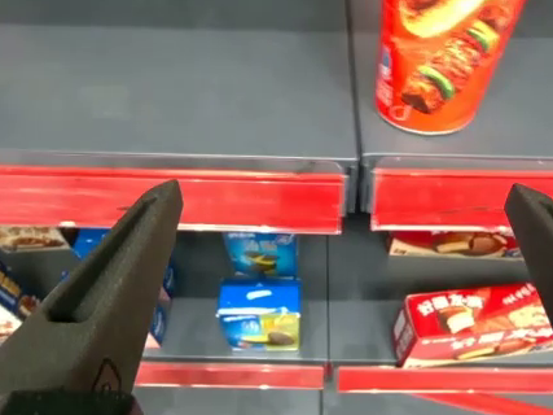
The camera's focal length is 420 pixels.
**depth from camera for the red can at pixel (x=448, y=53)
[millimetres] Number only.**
222

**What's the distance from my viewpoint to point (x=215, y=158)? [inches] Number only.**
10.5

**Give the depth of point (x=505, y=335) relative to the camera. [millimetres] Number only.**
496

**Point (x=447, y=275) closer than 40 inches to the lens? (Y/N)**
Y

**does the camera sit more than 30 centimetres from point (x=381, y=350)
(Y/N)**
Y

